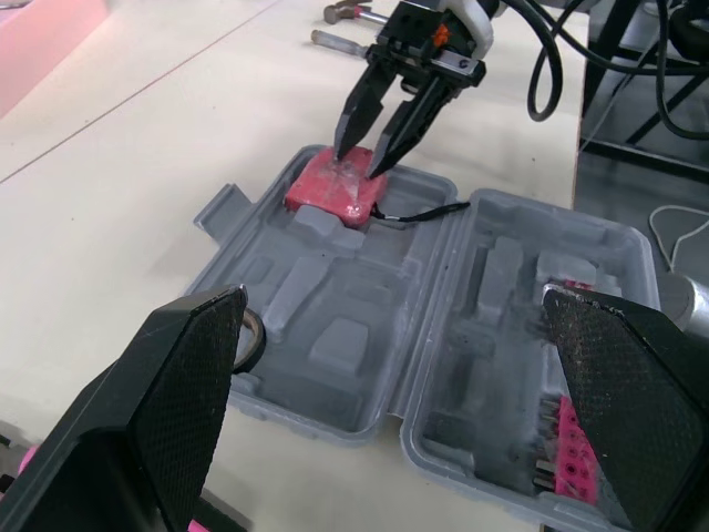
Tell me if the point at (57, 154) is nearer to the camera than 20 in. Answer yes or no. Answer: Yes.
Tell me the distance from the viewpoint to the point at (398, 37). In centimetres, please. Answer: 25.8 cm or so.
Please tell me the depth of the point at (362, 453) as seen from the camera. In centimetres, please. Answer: It's roughly 19.5 cm from the lens.
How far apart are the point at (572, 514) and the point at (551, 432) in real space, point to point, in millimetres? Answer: The distance is about 39 mm.
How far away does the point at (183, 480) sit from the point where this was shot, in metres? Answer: About 0.069 m.
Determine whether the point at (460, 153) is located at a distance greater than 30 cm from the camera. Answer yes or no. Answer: Yes.
